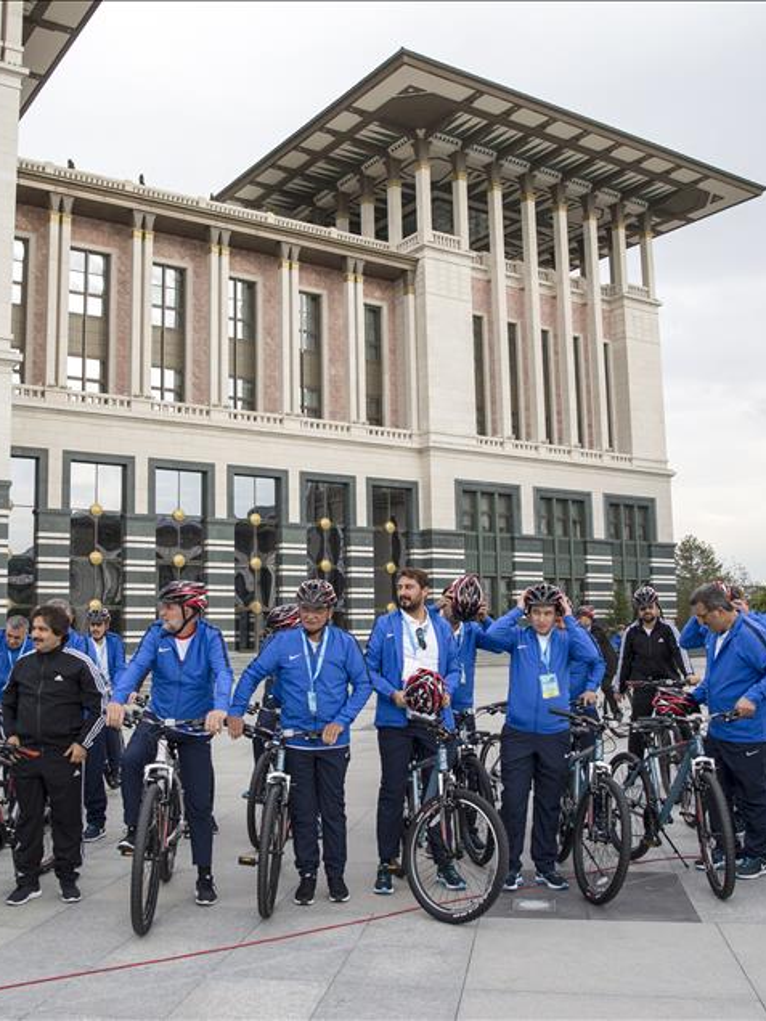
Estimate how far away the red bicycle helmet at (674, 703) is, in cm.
721.1
